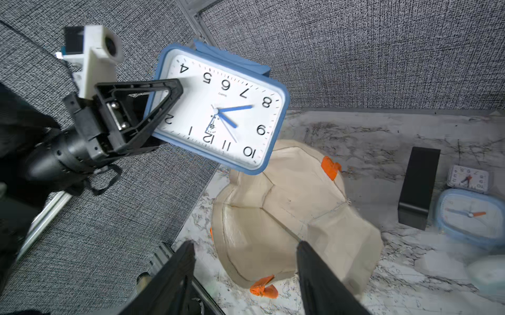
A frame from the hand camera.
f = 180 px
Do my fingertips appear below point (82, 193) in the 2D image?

yes

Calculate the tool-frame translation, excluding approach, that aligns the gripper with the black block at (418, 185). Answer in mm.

340 millimetres to the right, 123 millimetres down

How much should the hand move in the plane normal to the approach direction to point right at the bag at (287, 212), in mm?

115 millimetres to the right, 282 millimetres down

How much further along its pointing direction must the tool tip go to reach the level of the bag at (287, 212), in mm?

approx. 321 millimetres

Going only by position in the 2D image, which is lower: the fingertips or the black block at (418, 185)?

the fingertips

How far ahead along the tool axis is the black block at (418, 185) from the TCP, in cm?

approx. 22.7 centimetres

